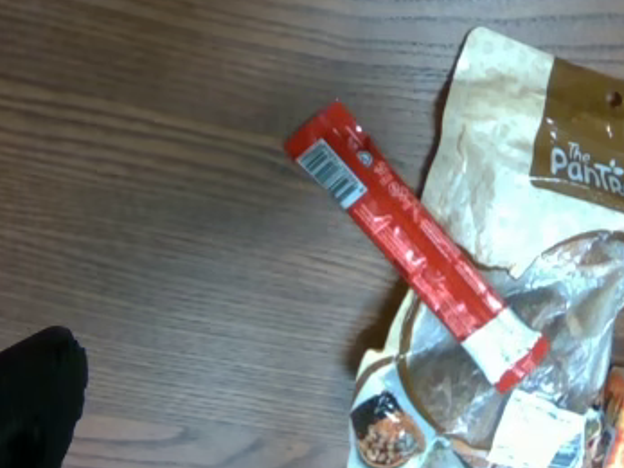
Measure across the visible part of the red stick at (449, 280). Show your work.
Actual size ≈ 15.9 cm
Endpoints: (307, 120), (530, 372)
Apparent size = √((530 - 307)² + (372 - 120)²) = 337 px
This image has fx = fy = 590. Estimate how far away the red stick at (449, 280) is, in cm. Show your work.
Depth = focal length · actual size / apparent size = 590 · 15.9 / 337 = 27.8 cm
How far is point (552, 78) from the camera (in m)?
0.272
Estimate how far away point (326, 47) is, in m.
0.263
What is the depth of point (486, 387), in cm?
27.8
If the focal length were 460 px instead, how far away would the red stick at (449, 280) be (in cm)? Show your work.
Depth = focal length · actual size / apparent size = 460 · 15.9 / 337 = 21.7 cm
